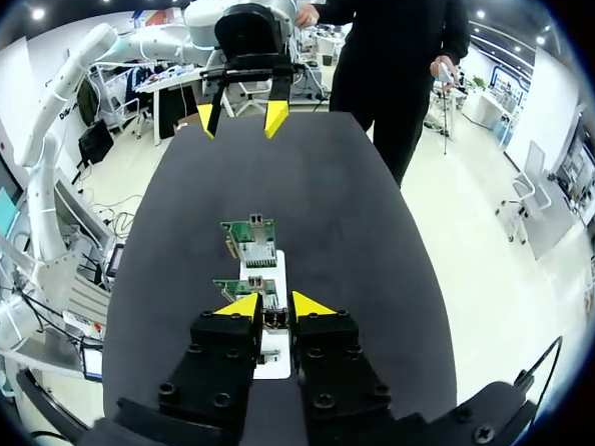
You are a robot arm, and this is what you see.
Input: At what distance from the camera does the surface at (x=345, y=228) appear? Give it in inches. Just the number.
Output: 16.4
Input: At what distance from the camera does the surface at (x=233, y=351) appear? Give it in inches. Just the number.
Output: 2.9
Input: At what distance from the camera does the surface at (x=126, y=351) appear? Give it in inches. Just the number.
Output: 9.7
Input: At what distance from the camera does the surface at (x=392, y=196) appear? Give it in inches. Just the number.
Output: 18.3
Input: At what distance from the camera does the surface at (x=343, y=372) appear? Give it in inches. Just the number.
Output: 2.6
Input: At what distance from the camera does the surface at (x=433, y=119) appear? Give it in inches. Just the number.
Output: 95.4
